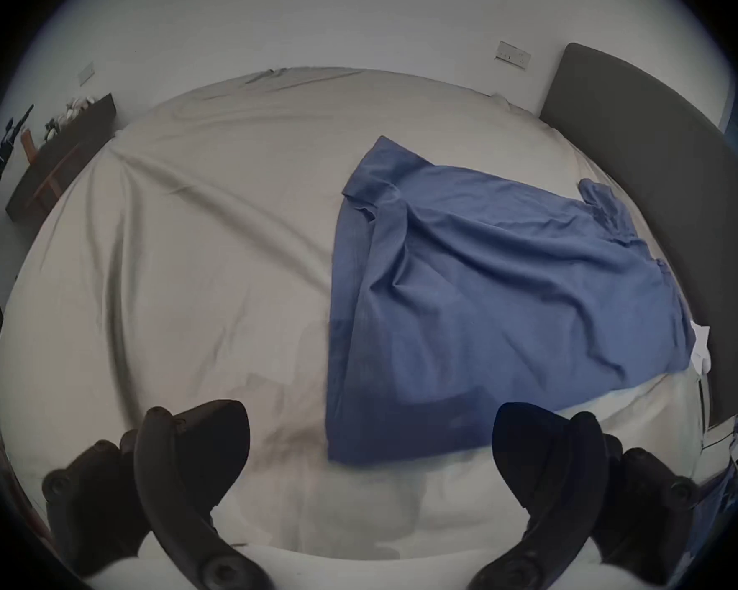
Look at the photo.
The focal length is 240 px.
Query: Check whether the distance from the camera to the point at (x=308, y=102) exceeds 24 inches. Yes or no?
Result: no
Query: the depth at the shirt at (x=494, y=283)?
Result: 0.190 meters
